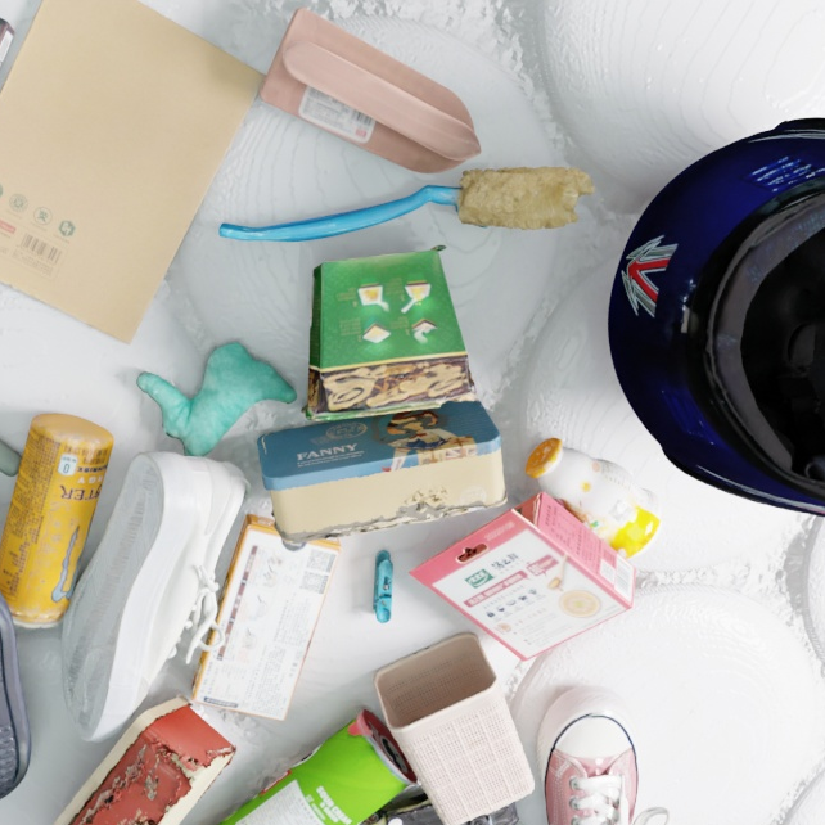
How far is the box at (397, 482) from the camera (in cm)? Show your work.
Edges: (264, 487), (501, 442)
Actual span parallel to the image plane ≈ 17.2 cm
Span in the image = √((501 − 264)² + (487 − 442)²) = 241 px
Focal length ≈ 1180 px
Distance = focal length × actual span / span in the image = 1180 × 17.2 / 241 = 84.2 cm
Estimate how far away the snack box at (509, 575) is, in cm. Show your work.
Edges: (410, 572), (635, 578)
Actual span parallel to the image plane ≈ 16.7 cm
Span in the image = √((635 − 410)² + (578 − 572)²) = 225 px
Distance = focal length × actual span / span in the image = 1180 × 16.7 / 225 = 87.6 cm
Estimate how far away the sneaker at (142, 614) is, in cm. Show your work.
Edges: (208, 457), (84, 737)
Actual span parallel to the image plane ≈ 22.2 cm
Span in the image = √((208 − 84)² + (737 − 457)²) = 306 px
Distance = focal length × actual span / span in the image = 1180 × 22.2 / 306 = 85.6 cm
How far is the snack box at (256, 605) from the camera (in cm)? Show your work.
Edges: (271, 521), (209, 707)
Actual span parallel to the image plane ≈ 14.9 cm
Span in the image = √((271 − 209)² + (707 − 521)²) = 196 px
Distance = focal length × actual span / span in the image = 1180 × 14.9 / 196 = 89.7 cm
